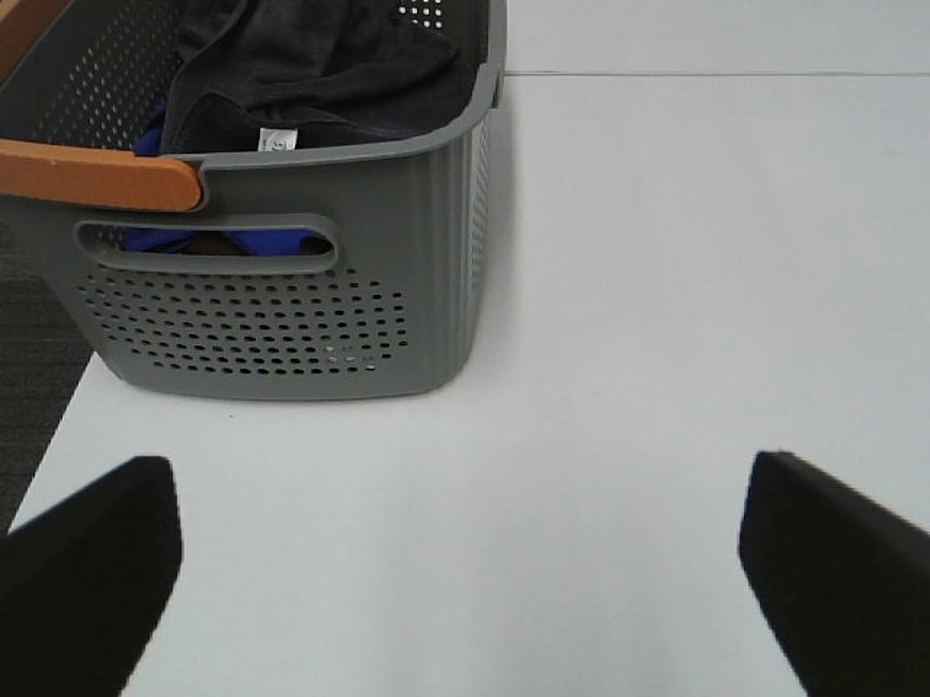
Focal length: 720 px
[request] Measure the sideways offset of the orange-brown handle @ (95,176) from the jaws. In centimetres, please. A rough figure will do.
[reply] left by 15 cm
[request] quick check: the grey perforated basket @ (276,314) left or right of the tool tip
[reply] left
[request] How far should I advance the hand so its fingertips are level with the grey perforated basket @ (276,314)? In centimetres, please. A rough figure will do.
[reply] 25 cm
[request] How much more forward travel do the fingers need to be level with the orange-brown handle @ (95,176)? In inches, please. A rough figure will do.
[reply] 8 in
